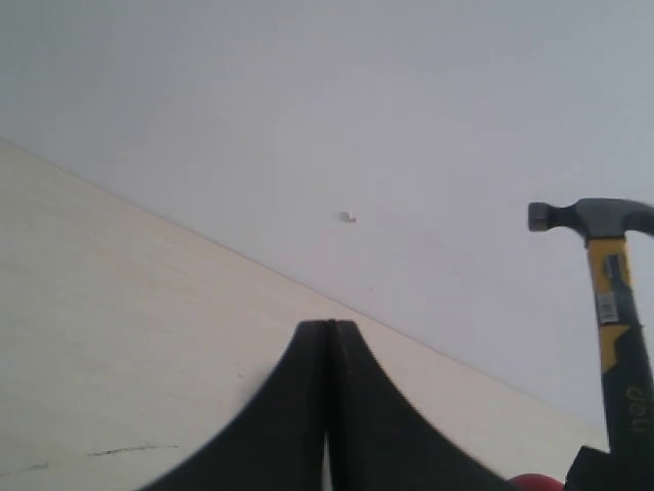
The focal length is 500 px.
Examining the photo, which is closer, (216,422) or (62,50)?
(216,422)

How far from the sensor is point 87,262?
519 mm

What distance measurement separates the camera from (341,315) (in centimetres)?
71.2

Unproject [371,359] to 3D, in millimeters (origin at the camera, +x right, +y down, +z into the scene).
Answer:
(9, 26, 96)

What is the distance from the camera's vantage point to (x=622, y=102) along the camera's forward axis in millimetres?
616

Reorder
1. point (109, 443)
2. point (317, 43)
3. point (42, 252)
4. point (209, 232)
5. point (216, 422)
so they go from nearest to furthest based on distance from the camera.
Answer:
1. point (109, 443)
2. point (216, 422)
3. point (42, 252)
4. point (317, 43)
5. point (209, 232)

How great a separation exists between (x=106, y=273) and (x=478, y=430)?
1.599 ft

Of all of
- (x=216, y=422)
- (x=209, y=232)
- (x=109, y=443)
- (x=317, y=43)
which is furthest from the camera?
(x=209, y=232)

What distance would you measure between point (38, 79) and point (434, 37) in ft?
1.529

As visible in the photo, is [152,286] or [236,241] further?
[236,241]

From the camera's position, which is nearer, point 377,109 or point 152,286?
point 152,286

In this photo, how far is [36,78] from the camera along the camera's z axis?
1.961 feet

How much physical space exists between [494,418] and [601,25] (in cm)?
51.3

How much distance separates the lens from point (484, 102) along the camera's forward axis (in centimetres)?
61.6

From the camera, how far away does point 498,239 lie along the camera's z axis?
69.7 cm

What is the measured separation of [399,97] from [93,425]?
46.3 cm

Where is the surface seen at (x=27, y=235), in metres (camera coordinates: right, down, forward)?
(-0.296, 0.013, 0.504)

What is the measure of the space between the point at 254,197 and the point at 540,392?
1.809 feet

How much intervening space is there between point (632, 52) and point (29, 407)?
69.3 cm

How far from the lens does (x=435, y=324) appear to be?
2.484 ft

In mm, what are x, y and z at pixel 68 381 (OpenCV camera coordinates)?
(-196, 121, 389)

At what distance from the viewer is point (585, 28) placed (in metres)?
0.580

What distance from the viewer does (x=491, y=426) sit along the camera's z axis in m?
0.673
